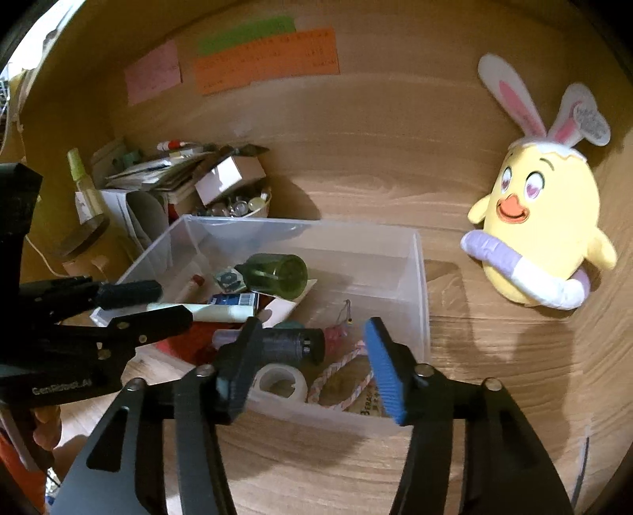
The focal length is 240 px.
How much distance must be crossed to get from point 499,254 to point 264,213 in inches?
10.82

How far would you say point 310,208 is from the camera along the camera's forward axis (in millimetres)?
357

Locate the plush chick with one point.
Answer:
[542, 242]

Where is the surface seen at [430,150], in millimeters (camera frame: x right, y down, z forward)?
(148, -140, 257)

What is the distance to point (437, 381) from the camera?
6.8cm

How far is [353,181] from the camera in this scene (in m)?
0.315

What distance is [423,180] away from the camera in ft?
0.935

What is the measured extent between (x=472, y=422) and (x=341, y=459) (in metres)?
0.118

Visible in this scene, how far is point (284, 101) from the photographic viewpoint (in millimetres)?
264

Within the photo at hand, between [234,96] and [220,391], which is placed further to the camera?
[234,96]

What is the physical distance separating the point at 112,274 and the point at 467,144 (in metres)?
0.440

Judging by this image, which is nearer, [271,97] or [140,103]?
[271,97]

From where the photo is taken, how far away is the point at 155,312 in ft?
0.389

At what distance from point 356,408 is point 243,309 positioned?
124 millimetres

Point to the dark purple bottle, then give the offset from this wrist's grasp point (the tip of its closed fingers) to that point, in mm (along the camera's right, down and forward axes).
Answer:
(293,345), offset (-14, 18, 27)

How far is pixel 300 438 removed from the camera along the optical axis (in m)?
0.145

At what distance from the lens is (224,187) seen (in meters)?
0.282

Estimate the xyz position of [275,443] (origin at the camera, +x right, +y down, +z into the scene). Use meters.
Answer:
(-0.027, 0.133, 0.143)
